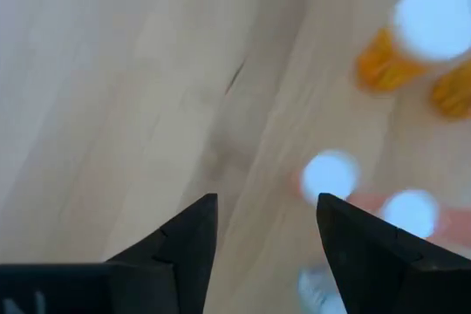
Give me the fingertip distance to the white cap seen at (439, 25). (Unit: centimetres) Around 14 centimeters to the white cap seen at (439, 25).
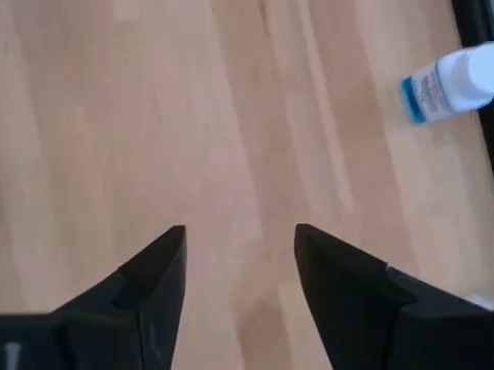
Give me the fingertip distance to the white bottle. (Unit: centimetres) Around 26 centimeters to the white bottle.
